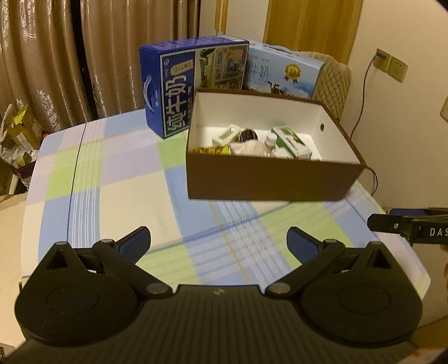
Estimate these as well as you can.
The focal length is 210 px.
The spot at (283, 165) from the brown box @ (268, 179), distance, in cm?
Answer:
Close to 4.0cm.
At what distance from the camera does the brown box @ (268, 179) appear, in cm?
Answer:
It's 35.6cm away.
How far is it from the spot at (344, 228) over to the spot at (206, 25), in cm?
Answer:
I get 127.7cm.
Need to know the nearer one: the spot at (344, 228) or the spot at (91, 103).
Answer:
The spot at (344, 228) is nearer.
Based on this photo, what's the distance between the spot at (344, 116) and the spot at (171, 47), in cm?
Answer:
Estimated: 92.5cm.
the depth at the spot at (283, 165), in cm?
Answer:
The spot at (283, 165) sits about 32.9cm away.
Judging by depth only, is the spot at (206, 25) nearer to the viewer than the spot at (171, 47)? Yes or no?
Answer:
no
